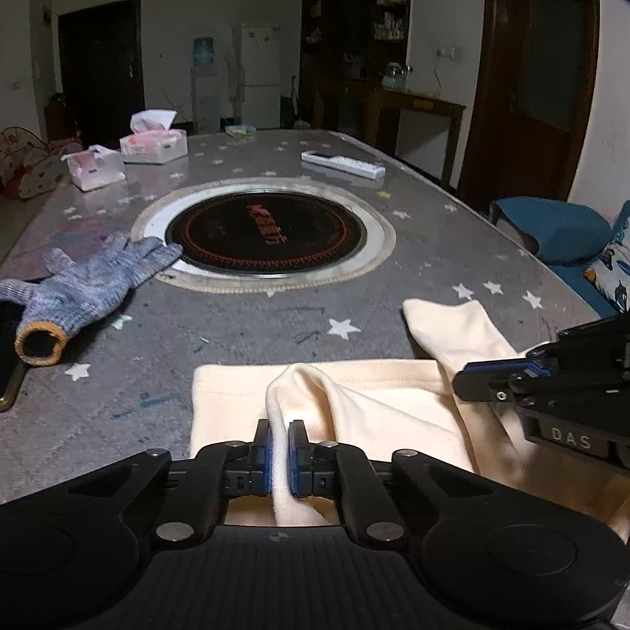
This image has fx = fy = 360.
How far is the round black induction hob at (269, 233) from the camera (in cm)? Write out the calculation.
True size ≈ 23.1 cm
Endpoints: (166, 233), (365, 233)
Apparent size = 365 - 166 = 199 px
Distance from the camera = focal length · true size / apparent size = 360 · 23.1 / 199 = 41.8 cm
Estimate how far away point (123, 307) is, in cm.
28.7
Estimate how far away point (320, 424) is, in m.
0.18
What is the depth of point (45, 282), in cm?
25.5
